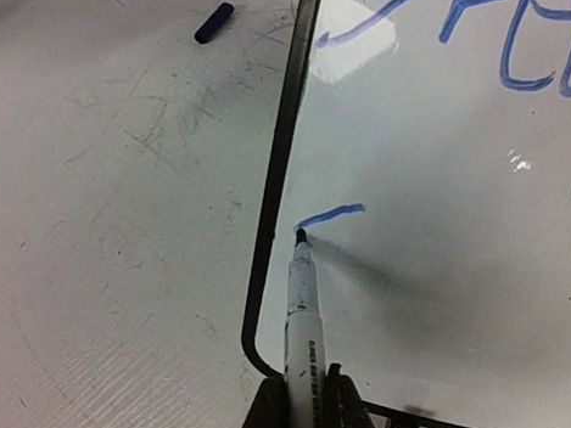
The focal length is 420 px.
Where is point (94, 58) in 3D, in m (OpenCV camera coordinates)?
(-0.154, -0.121, 0.295)

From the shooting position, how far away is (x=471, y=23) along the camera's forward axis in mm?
93

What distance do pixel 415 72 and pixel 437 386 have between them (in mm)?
118

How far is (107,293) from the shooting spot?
0.695 feet

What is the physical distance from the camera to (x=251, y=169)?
0.25 metres

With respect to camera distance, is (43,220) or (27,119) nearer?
(43,220)

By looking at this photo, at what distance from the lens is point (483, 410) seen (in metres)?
0.15

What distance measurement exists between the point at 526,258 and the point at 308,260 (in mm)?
69

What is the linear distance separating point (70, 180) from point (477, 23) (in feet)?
0.80

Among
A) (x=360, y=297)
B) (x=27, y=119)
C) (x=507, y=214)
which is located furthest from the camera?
(x=27, y=119)

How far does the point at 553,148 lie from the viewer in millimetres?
99

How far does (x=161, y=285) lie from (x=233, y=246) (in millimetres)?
44

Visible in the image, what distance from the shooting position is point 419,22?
3.85 inches

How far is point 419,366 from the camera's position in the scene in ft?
0.48

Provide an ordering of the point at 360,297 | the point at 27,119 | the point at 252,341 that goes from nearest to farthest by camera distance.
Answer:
the point at 360,297 → the point at 252,341 → the point at 27,119

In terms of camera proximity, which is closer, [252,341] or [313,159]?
[313,159]

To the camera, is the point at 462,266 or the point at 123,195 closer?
the point at 462,266

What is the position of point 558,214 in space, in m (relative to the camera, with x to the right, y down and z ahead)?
(0.080, 0.001, 0.106)

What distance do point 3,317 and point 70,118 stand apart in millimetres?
144

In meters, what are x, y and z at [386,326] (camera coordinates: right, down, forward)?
(0.036, 0.040, 0.143)

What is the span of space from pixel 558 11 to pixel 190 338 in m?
0.20

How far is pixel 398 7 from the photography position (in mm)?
98

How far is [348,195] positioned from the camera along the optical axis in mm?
126
